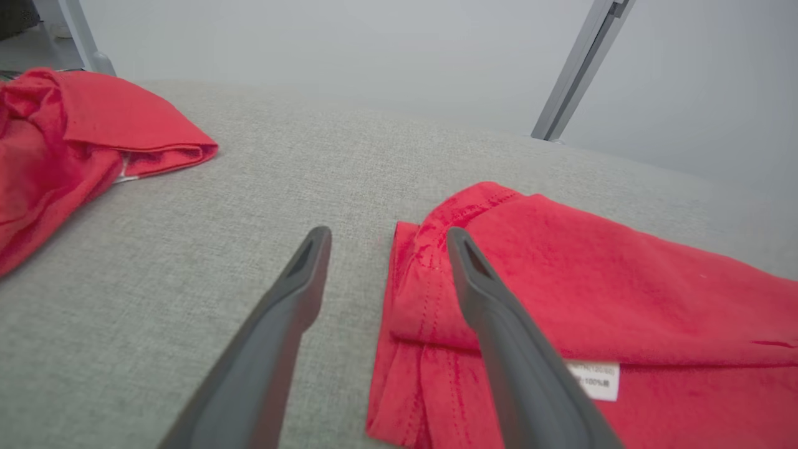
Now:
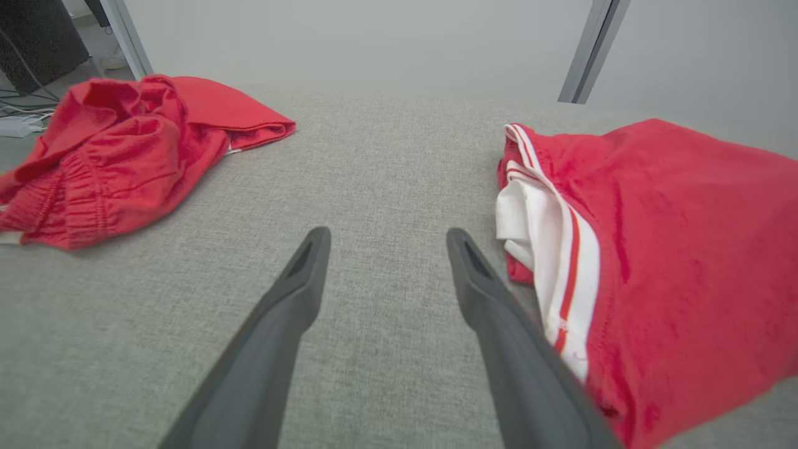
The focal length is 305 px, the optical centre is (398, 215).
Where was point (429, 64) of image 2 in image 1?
[405, 76]
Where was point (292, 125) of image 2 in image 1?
[212, 147]
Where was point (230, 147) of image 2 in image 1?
[124, 173]
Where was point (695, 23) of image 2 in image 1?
[678, 66]
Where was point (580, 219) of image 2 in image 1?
hidden
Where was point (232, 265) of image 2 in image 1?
[69, 372]
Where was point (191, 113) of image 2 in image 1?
[72, 127]
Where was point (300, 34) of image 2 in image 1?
[266, 26]
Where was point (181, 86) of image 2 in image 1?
[68, 87]
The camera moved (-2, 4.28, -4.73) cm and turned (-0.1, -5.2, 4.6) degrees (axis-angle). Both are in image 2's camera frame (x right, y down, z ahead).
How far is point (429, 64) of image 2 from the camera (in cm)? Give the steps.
Match in image 1: (405, 76)
Lens distortion: small
With the camera's turn undone = (405, 76) rotated by (0.1, 5.2, -4.6) degrees = (422, 73)
Shift in y = 73 - 64 = 9 px, too small to triangulate
Depth ~ 63.1 cm
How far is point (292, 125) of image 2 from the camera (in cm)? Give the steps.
Match in image 1: (212, 147)
Lens distortion: small
With the camera's turn undone = (212, 147) rotated by (0.1, 5.2, -4.6) degrees = (243, 163)
Shift in x = 243 - 292 = -49 px
Pixels from centre = 243 - 398 = -155 px
Depth = (focal length * move right - pixels from centre * move ahead) / shift = (305 * (-2) - (-155) * (-4.73)) / (-49) = (-610 - 733.15) / (-49) = -1343.15 / (-49) = 27.4 cm
